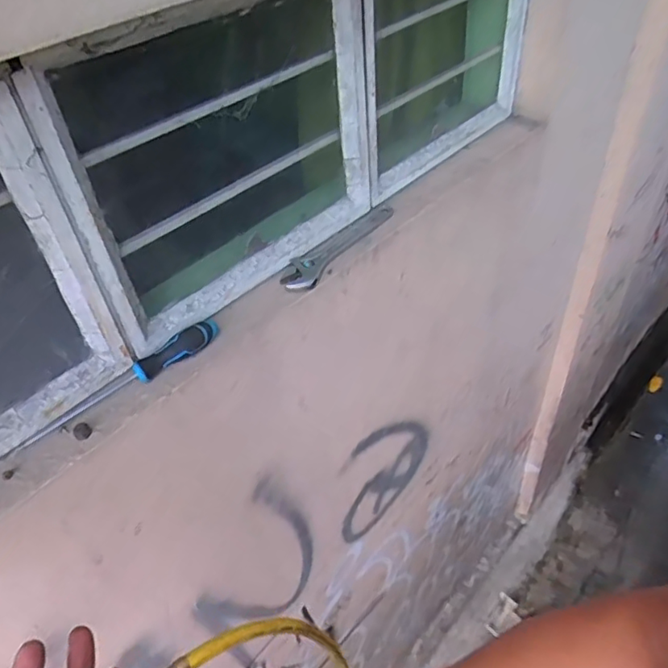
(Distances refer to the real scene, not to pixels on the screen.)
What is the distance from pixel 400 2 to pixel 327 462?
0.835 m

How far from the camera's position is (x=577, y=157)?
1.375m

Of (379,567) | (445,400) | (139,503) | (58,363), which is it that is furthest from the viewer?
(379,567)

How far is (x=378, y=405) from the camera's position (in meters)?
1.130

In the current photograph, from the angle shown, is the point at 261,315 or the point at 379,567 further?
the point at 379,567

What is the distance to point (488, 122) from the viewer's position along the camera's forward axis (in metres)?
1.063

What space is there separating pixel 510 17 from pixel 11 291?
92.9 centimetres

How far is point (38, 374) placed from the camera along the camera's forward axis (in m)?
0.613

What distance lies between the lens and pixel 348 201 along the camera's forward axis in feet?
2.821

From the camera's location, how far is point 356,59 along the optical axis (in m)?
0.724

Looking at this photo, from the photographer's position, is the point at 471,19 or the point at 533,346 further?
the point at 533,346

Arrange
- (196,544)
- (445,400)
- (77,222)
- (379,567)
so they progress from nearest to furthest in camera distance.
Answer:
(77,222)
(196,544)
(445,400)
(379,567)

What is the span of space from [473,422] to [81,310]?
119.4 centimetres

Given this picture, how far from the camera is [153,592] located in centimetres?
83.5

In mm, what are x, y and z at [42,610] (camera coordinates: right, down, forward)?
(-347, 328, 662)

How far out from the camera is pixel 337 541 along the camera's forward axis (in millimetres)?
1272

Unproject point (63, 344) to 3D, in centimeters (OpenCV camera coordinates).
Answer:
(-30.9, 1.2, 61.9)

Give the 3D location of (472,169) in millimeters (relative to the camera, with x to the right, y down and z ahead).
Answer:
(263, -312, 1036)

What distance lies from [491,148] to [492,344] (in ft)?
2.316

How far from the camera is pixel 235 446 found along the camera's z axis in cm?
81.9

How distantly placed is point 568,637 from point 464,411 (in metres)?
1.115

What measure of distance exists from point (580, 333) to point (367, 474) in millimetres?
1066

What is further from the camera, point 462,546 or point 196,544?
point 462,546
